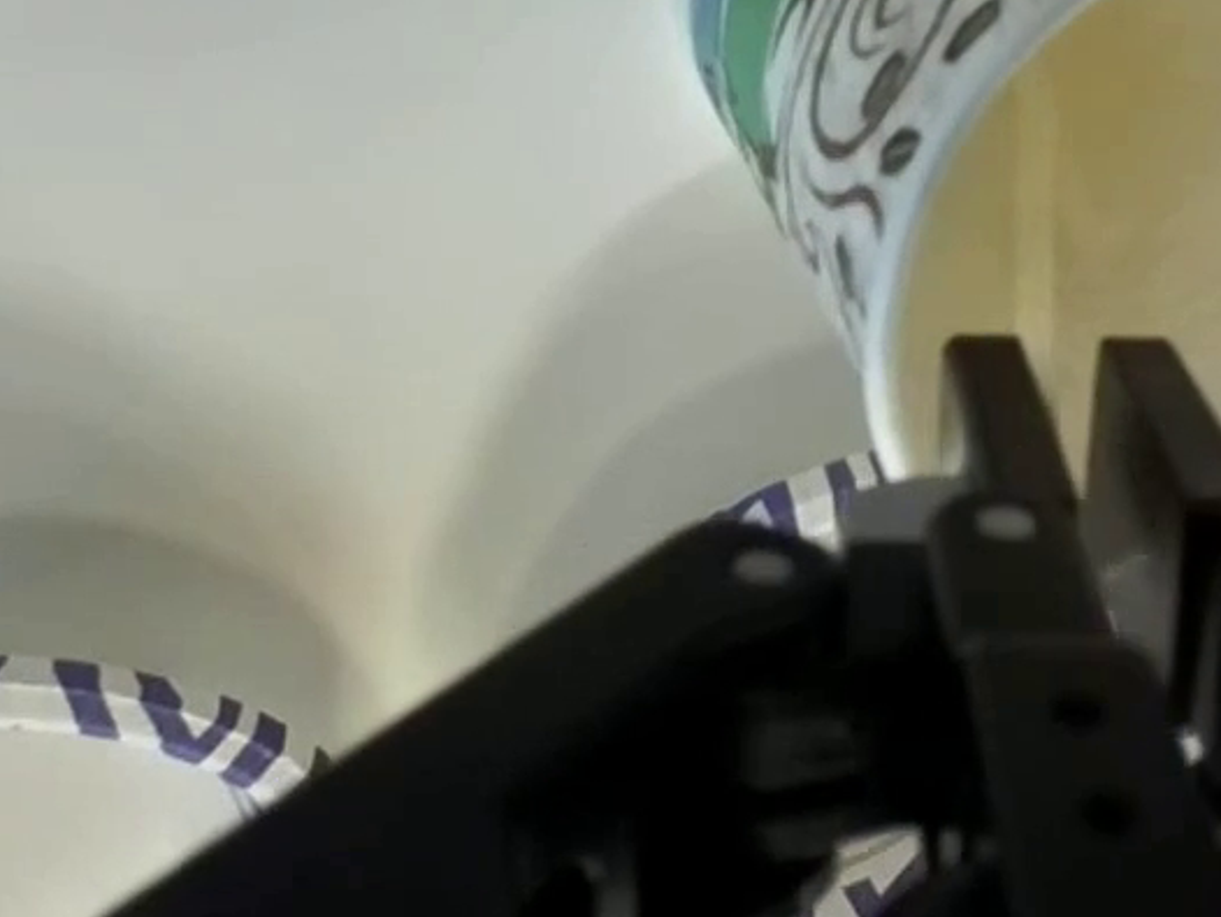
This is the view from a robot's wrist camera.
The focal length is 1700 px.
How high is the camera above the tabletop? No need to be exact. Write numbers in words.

Twenty-five centimetres

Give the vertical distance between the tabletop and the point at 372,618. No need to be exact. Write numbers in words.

Zero centimetres

